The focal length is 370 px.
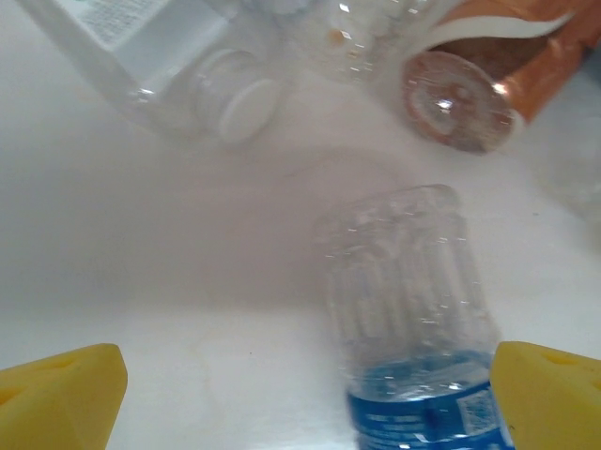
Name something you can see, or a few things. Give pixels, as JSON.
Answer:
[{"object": "water bottle", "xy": [413, 309]}]

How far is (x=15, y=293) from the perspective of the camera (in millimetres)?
202

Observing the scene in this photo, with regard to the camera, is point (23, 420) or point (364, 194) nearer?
point (23, 420)

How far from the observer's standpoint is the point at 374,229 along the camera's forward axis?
188 mm

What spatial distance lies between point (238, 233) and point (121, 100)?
4.16 inches

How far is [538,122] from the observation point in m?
0.186

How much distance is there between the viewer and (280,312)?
0.613ft

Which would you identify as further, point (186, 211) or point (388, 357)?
point (186, 211)

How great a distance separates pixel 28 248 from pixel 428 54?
8.91 inches

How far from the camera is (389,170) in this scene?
0.630 feet

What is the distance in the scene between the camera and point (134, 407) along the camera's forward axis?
0.187m

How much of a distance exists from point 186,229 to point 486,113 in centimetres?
15.2

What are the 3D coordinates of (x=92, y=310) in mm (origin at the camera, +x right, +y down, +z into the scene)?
(-112, 46, 196)

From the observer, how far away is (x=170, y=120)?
18.5 cm

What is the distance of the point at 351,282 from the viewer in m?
0.186

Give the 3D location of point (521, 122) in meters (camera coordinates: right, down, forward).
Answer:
(0.085, -0.039, 0.141)

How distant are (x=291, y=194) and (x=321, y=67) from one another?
0.236ft

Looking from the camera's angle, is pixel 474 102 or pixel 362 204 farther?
pixel 362 204
